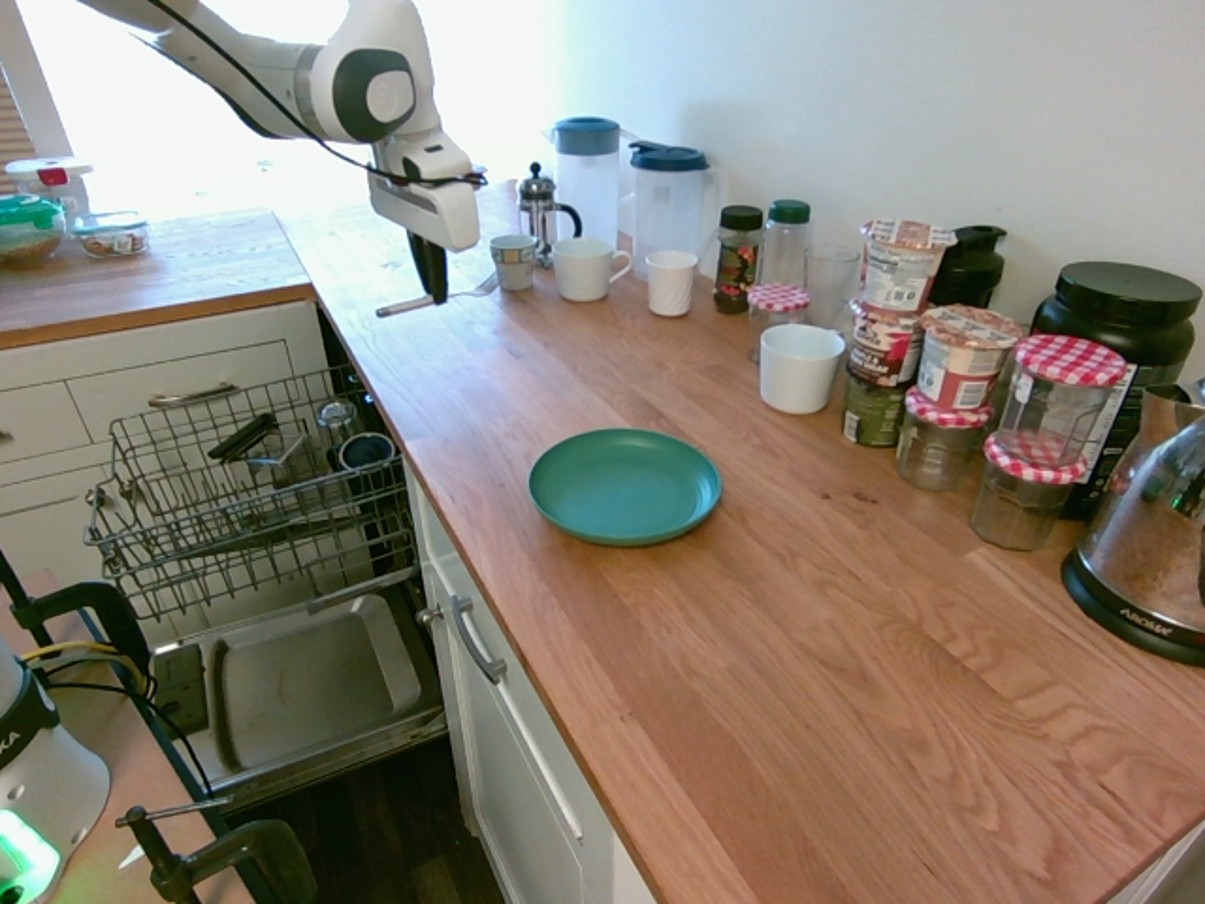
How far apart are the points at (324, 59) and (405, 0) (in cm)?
12.0
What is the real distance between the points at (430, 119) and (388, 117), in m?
0.087
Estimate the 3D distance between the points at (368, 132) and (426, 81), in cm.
11.1
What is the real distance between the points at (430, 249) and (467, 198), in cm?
10.6
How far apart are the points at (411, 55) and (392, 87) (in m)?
0.062
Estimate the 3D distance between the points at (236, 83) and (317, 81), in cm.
9.0
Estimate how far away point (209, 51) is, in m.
0.671
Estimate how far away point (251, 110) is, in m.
0.736
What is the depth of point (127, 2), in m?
0.512
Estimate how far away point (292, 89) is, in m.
0.706
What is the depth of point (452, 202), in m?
0.811
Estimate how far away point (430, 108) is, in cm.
80.5
